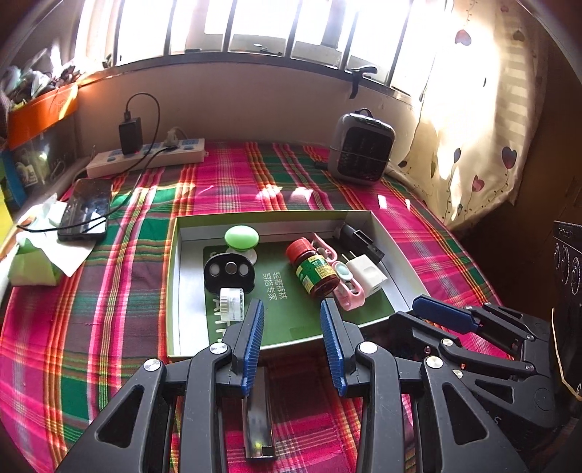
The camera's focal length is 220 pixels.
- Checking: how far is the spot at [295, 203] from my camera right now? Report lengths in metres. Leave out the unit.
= 0.329
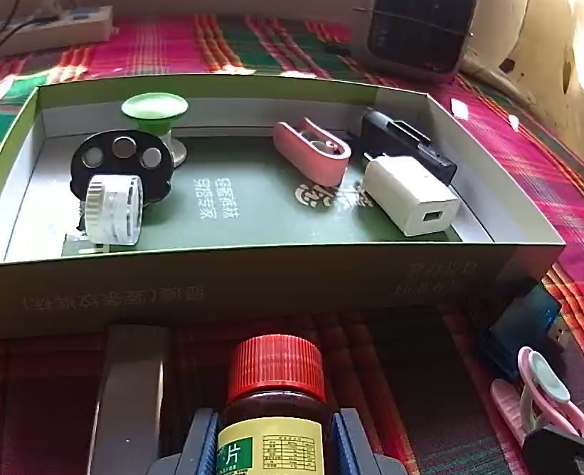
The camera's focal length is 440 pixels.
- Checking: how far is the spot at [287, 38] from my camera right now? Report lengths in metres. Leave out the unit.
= 0.461
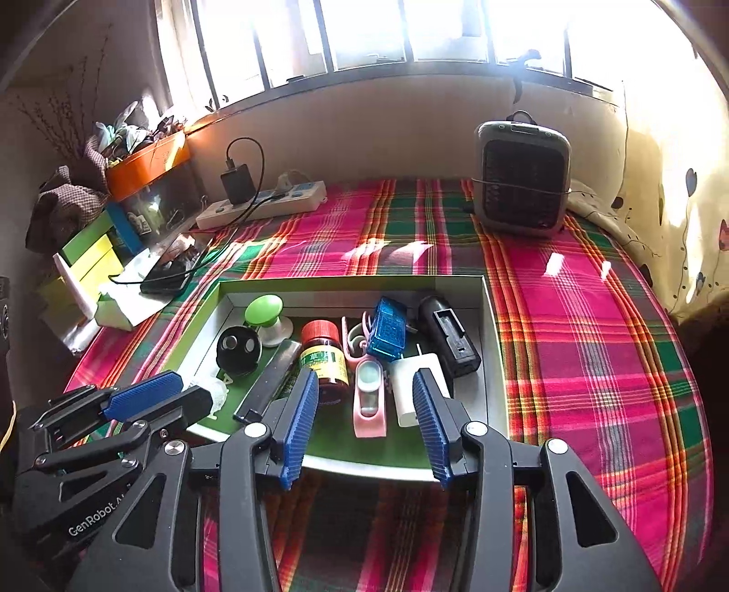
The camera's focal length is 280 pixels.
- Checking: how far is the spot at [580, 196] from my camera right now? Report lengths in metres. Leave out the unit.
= 0.327
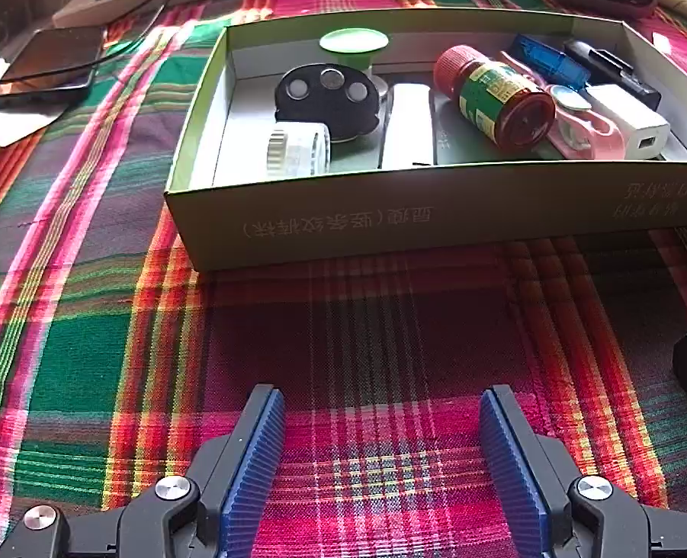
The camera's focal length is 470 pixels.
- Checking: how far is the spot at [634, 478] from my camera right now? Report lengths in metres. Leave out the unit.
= 0.105
